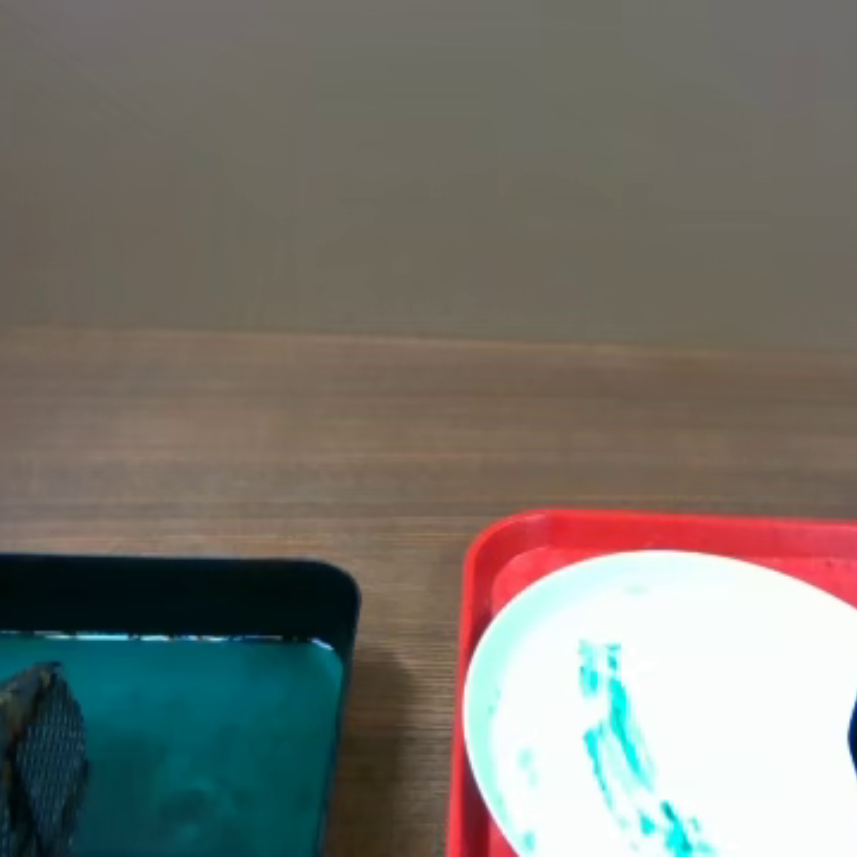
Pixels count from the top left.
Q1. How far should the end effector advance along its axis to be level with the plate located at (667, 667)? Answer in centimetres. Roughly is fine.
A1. 17 centimetres.

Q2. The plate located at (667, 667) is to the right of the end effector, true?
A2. Yes.

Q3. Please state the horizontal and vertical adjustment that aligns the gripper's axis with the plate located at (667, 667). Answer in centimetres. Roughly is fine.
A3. Right: 8 centimetres / down: 16 centimetres.

